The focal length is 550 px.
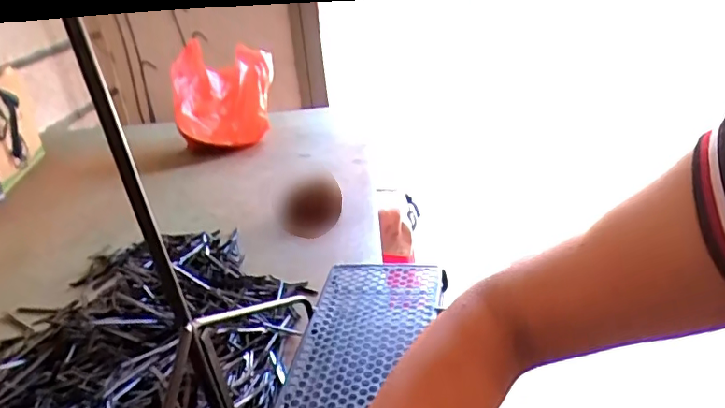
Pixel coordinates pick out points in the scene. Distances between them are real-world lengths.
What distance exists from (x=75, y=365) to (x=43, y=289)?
36.5cm

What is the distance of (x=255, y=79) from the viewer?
1.24 meters

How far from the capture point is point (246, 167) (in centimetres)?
111.0

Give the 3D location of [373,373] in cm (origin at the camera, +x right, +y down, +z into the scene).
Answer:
(1.3, 20.3, 65.6)

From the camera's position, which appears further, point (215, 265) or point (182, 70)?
point (182, 70)

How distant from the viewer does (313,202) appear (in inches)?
37.02

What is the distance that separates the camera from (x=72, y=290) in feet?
2.74

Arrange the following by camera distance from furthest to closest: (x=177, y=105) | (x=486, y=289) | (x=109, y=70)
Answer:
(x=109, y=70)
(x=177, y=105)
(x=486, y=289)

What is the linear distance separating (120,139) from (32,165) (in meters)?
1.16

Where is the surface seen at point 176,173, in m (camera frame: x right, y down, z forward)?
(-0.366, -0.060, 1.071)

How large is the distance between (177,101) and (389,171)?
49.8 centimetres

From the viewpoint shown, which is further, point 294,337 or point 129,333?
point 294,337

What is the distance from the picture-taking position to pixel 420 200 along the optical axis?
49.10 inches

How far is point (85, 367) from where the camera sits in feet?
1.86

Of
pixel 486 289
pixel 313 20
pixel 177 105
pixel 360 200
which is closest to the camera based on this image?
pixel 486 289

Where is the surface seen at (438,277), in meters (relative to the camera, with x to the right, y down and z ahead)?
(0.094, 0.091, 0.676)

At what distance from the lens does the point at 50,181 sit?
121.8 centimetres

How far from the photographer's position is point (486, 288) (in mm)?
337

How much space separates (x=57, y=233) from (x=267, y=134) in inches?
18.33

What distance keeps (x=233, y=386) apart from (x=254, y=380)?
27 mm

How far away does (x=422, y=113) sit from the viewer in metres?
0.86

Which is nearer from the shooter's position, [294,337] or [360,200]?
[294,337]

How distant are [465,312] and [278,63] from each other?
1447 mm
